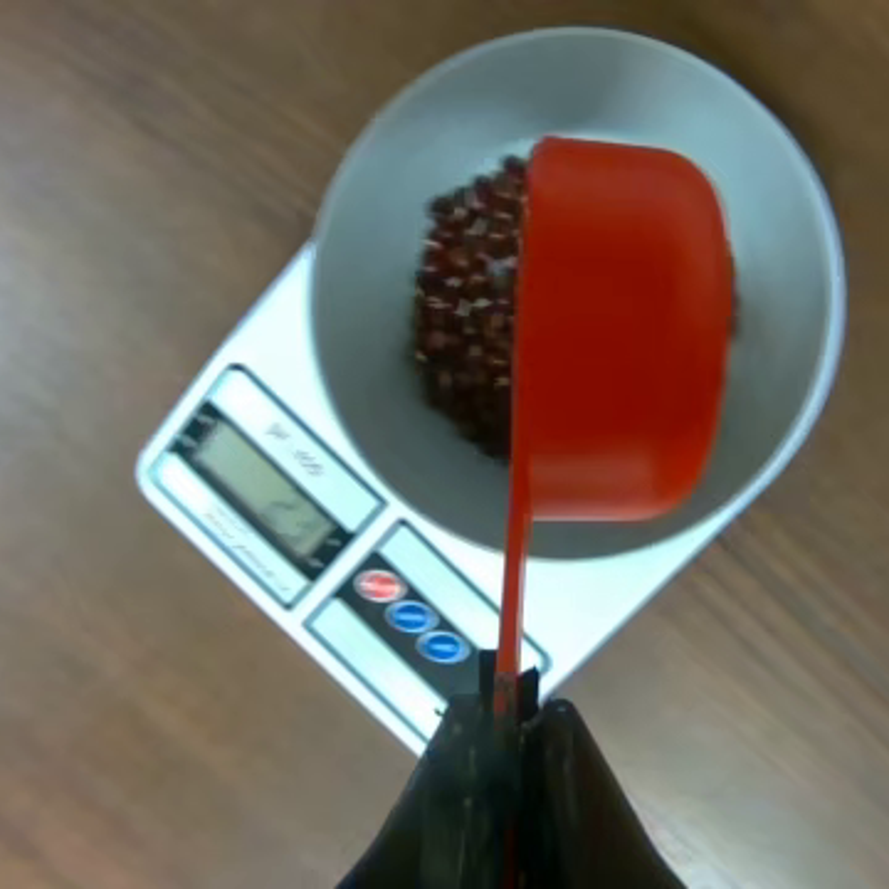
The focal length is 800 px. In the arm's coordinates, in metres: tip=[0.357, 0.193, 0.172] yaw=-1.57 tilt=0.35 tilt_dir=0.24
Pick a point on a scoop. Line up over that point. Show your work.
Scoop: pixel (623, 267)
Where the gripper would land: (562, 556)
Error right in the image ≈ 0.011 m
Error up in the image ≈ 0.056 m
Image right, in the arm's axes = (cos(yaw), sin(yaw)) = (cos(-1.57), sin(-1.57)) = (0.001, -1.000)
Image up, in the arm's axes = (-sin(yaw), cos(yaw)) = (1.000, 0.001)
Move = error right × image right + error up × image up = 0.011 × (0.001, -1.000) + 0.056 × (1.000, 0.001) = (0.056, -0.011) m
Target = tip + move = (0.357, 0.193) + (0.056, -0.011) = (0.413, 0.182) m
Distance to move = √(0.056² + (-0.011)²) = 0.057 m
Already lined up (within 0.02 m)? 0.057 ≥ 0.02, so no
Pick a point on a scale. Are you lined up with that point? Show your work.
Scale: pixel (376, 588)
Where the gripper would land: (562, 556)
Error right in the image ≈ -0.064 m
Error up in the image ≈ -0.029 m
Image right, in the arm's axes = (cos(yaw), sin(yaw)) = (cos(-1.57), sin(-1.57)) = (0.001, -1.000)
Image up, in the arm's axes = (-sin(yaw), cos(yaw)) = (1.000, 0.001)
Move = error right × image right + error up × image up = -0.064 × (0.001, -1.000) + (-0.029) × (1.000, 0.001) = (-0.029, 0.064) m
Target = tip + move = (0.357, 0.193) + (-0.029, 0.064) = (0.328, 0.257) m
Distance to move = √((-0.029)² + 0.064²) = 0.070 m
Lined up (within 0.02 m)? 0.070 ≥ 0.02, so no
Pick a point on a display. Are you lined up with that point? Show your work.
Display: pixel (228, 458)
Where the gripper would land: (562, 556)
Error right in the image ≈ -0.114 m
Error up in the image ≈ 0.014 m
Image right, in the arm's axes = (cos(yaw), sin(yaw)) = (cos(-1.57), sin(-1.57)) = (0.001, -1.000)
Image up, in the arm's axes = (-sin(yaw), cos(yaw)) = (1.000, 0.001)
Move = error right × image right + error up × image up = -0.114 × (0.001, -1.000) + 0.014 × (1.000, 0.001) = (0.014, 0.114) m
Target = tip + move = (0.357, 0.193) + (0.014, 0.114) = (0.371, 0.307) m
Distance to move = √(0.014² + 0.114²) = 0.115 m
Lined up (within 0.02 m)? 0.115 ≥ 0.02, so no
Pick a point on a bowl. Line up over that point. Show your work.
Bowl: pixel (564, 82)
Where the gripper would land: (562, 556)
Error right in the image ≈ -0.001 m
Error up in the image ≈ 0.111 m
Image right, in the arm's axes = (cos(yaw), sin(yaw)) = (cos(-1.57), sin(-1.57)) = (0.001, -1.000)
Image up, in the arm's axes = (-sin(yaw), cos(yaw)) = (1.000, 0.001)
Move = error right × image right + error up × image up = -0.001 × (0.001, -1.000) + 0.111 × (1.000, 0.001) = (0.111, 0.001) m
Target = tip + move = (0.357, 0.193) + (0.111, 0.001) = (0.468, 0.194) m
Distance to move = √(0.111² + 0.001²) = 0.111 m
Already lined up (within 0.02 m)? 0.111 ≥ 0.02, so no
